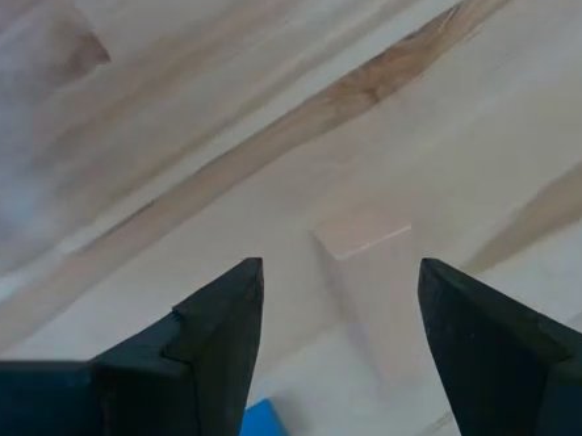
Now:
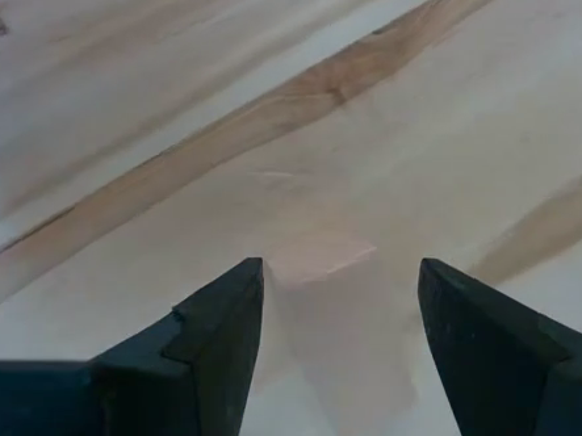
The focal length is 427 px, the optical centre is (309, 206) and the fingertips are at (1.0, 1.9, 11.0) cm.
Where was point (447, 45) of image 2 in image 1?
[469, 45]
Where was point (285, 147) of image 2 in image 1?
[331, 141]
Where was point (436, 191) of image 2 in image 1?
[458, 174]
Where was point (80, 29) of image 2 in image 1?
[164, 52]
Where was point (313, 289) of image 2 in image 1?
[355, 260]
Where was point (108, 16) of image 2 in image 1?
[185, 40]
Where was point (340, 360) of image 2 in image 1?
[379, 321]
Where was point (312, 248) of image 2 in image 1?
[353, 226]
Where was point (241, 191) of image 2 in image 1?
[294, 179]
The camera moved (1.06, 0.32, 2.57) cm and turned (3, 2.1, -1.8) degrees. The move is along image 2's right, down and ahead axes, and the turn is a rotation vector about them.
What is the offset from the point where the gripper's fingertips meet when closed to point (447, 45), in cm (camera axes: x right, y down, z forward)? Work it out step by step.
Match in image 1: (469, 45)
Lens distortion: small
Without the rotation = (469, 45) rotated by (-3, -2.1, 1.8) degrees = (453, 77)
Shift in y = 77 − 45 = 32 px
Pixels from centre = 77 − 206 = -129 px
Depth = (focal length × move down − pixels from centre × move ahead) ÷ shift = (427 × 0.32 − (-129) × 2.57) ÷ 32 = (136.64 − (-331.53)) ÷ 32 = 468.17 ÷ 32 = 14.6 cm
Right of the camera = (x − centre x) × depth ÷ focal length = (447 − 309) × 14.6 ÷ 427 = 4.7 cm
Down from the camera = (y − centre y) × depth ÷ focal length = (45 − 206) × 14.6 ÷ 427 = -5.5 cm
From the fingertips = (right, down, depth) − fingertips = (4.7, -5.5, 14.6) − (1.0, 1.9, 11.0) = (3.7, -7.4, 3.6) cm
Would the fingertips close on that exact spot? no
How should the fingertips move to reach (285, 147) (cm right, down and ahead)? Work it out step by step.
Match in image 1: (331, 141)
Lens distortion: small
Without the rotation = (331, 141) rotated by (-3, -2.1, 1.8) degrees = (317, 164)
Shift in x = 317 − 285 = 32 px
Pixels from centre = 317 − 309 = 8 px
Depth = (focal length × move right − pixels from centre × move ahead) ÷ shift = (427 × 1.06 − 8 × 2.57) ÷ 32 = (452.62 − 20.56) ÷ 32 = 432.06 ÷ 32 = 13.5 cm
Right of the camera = (x − centre x) × depth ÷ focal length = (285 − 309) × 13.5 ÷ 427 = -0.8 cm
Down from the camera = (y − centre y) × depth ÷ focal length = (147 − 206) × 13.5 ÷ 427 = -1.9 cm
From the fingertips = (right, down, depth) − fingertips = (-0.8, -1.9, 13.5) − (1.0, 1.9, 11.0) = (-1.8, -3.8, 2.5) cm
Would the fingertips close on that exact spot? no
